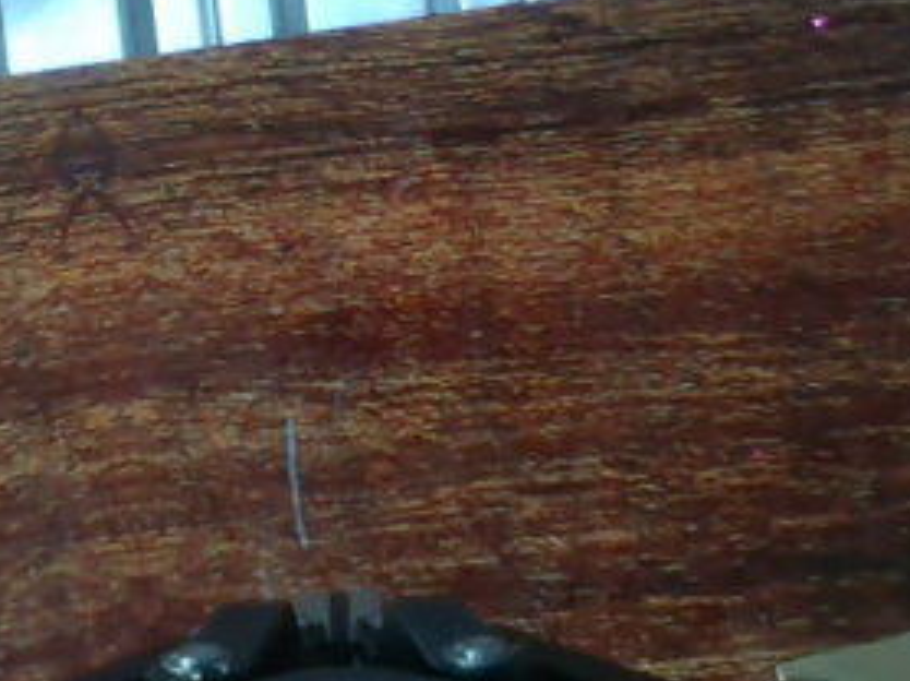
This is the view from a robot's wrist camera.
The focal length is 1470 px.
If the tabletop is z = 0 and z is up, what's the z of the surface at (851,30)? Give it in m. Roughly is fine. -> It's 0.00 metres up.
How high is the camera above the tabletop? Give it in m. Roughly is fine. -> It's 0.38 metres up.
